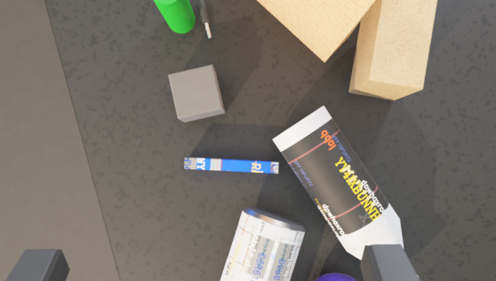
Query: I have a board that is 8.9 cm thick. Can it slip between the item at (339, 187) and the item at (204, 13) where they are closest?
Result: Yes
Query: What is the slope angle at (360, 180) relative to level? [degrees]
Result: 29 deg
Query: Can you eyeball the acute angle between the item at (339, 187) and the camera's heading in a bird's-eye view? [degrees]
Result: 33 deg
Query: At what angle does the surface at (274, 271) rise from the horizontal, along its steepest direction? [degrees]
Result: 21 deg
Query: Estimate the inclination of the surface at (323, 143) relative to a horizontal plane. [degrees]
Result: 9 deg
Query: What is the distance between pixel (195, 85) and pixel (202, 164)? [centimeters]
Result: 8.1 cm
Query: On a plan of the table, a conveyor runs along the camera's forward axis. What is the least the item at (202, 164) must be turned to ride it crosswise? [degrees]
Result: 3 deg
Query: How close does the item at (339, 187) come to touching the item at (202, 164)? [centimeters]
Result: 0.7 cm
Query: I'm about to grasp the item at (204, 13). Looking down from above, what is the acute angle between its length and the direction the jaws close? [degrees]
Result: 76 deg
